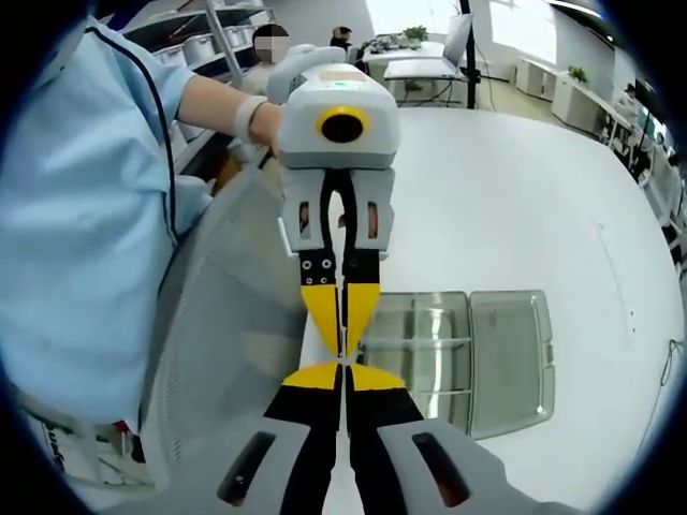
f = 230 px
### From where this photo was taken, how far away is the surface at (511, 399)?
Close to 159 mm.

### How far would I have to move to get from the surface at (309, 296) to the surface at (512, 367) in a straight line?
Straight line: 229 mm.

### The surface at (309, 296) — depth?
Close to 134 mm.

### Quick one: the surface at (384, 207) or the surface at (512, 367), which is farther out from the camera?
The farther one is the surface at (512, 367).

